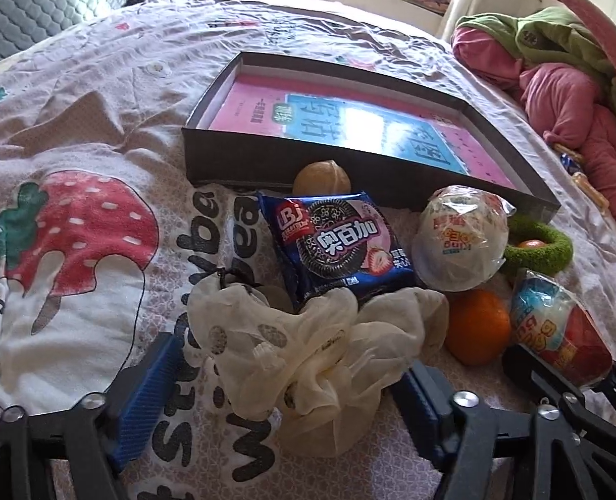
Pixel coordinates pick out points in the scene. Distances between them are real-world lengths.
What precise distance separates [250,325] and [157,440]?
0.194ft

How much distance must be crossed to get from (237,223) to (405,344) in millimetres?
105

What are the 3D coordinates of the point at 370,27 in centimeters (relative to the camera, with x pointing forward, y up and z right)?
(74.0, 65.6, 19.8)

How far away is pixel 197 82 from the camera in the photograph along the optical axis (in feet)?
0.925

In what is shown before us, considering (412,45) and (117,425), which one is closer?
(117,425)

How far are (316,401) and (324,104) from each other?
11.35 inches

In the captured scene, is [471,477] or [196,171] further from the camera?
[196,171]

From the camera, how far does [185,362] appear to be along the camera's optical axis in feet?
0.358

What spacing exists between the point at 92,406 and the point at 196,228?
4.05 inches

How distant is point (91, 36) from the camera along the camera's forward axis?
0.375 m

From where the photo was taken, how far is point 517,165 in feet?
0.870

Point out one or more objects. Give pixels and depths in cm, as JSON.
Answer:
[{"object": "white wrapped ball", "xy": [462, 243], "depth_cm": 13.3}, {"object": "small brown nut", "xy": [321, 178], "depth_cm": 16.2}, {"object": "blue cookie pack", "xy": [334, 246], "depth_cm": 13.2}, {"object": "cream fabric scrunchie", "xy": [313, 352], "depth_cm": 8.5}]

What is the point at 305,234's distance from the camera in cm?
13.0

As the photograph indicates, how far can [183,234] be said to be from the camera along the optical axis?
0.474 ft

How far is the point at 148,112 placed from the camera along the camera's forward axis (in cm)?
23.1

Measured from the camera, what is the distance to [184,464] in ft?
0.273

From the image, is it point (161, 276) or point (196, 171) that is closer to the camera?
point (161, 276)

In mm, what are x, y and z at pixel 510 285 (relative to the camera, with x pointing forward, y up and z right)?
(179, -24, 138)
